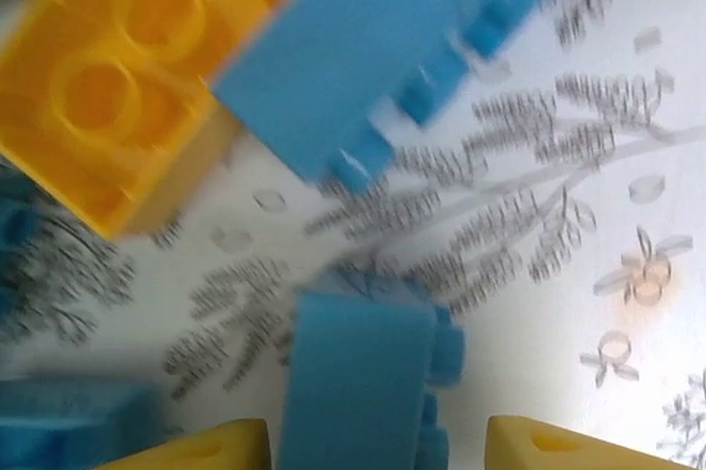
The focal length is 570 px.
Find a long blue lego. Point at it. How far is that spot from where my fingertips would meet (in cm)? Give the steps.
Where the fingertips would meet: at (379, 443), depth ≈ 9.4 cm
Long blue lego: at (350, 426), depth ≈ 7.5 cm
Forward = object depth − fingertip depth = 7.5 − 9.4 = -1.9 cm
Right of the fingertips ≈ -0.4 cm
Down from the fingertips ≈ -0.9 cm
Distance = √(forward² + right² + down²) = √((-1.9)² + (-0.4)² + (-0.9)²) = 2.1 cm
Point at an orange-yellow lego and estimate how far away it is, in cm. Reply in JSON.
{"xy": [116, 75], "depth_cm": 8.6}
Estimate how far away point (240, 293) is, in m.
0.11
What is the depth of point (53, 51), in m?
0.09
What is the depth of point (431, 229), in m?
0.11
